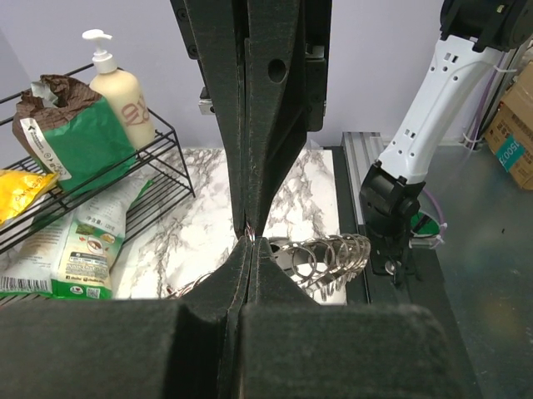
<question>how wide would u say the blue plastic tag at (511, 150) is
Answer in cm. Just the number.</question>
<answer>6</answer>
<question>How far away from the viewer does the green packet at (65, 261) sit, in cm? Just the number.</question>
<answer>49</answer>
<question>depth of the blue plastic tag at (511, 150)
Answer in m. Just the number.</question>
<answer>0.67</answer>
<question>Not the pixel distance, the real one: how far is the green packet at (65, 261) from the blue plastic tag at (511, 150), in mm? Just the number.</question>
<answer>860</answer>
